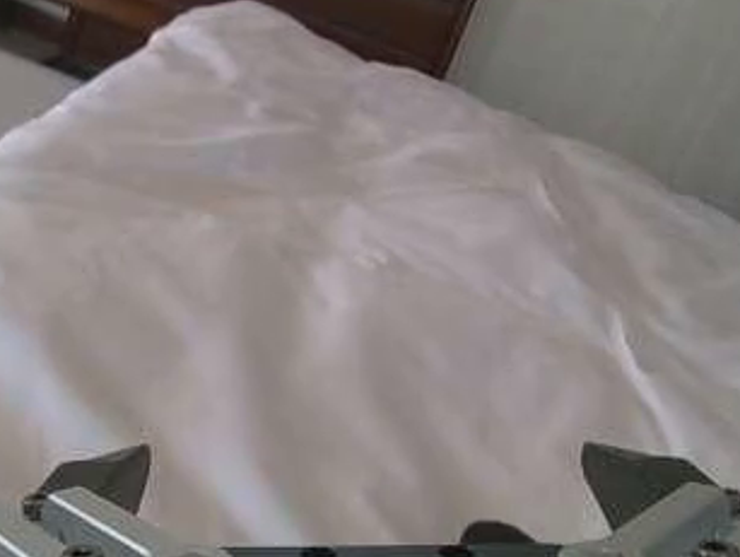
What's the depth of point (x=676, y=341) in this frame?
Somewhere near 73.5 centimetres.
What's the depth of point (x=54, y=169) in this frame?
Somewhere near 53.9 centimetres.
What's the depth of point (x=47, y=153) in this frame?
Somewhere near 55.8 centimetres.
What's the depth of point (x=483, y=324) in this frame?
Somewhere near 59.6 centimetres.
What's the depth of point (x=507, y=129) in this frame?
Somewhere near 126.9 centimetres.
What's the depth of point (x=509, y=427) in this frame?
Somewhere near 49.4 centimetres.
